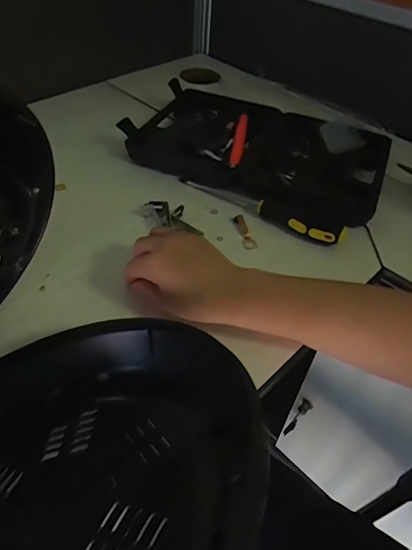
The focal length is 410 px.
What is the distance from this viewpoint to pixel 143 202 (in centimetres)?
51.1

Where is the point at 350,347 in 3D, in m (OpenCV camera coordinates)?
(0.120, 0.061, 0.339)

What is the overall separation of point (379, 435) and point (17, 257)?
2.024 ft

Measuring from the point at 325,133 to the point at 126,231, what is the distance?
13.57 inches

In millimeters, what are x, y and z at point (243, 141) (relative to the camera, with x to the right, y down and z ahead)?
(54, -192, 587)

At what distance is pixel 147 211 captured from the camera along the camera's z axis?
492mm

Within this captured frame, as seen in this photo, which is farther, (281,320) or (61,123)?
(61,123)

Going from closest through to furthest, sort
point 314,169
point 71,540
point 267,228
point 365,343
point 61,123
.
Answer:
point 71,540
point 365,343
point 267,228
point 314,169
point 61,123

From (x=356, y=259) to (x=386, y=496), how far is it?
31.2cm

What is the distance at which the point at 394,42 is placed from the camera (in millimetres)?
470

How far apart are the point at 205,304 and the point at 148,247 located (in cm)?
7.8

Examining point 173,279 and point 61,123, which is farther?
point 61,123

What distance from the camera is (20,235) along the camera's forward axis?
0.35 m

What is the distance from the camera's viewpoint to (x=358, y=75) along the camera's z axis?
0.59 m

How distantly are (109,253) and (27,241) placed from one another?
0.326 ft

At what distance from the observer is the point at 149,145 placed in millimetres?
575

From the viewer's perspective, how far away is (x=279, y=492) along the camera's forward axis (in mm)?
516

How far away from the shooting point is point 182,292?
13.63 inches

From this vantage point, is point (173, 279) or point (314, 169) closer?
point (173, 279)

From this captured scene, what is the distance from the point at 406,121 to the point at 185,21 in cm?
52.9

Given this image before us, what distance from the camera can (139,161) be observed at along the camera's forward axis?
1.851ft

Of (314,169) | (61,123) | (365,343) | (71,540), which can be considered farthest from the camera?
(61,123)

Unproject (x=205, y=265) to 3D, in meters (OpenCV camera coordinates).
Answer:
(-0.001, -0.008, 0.348)
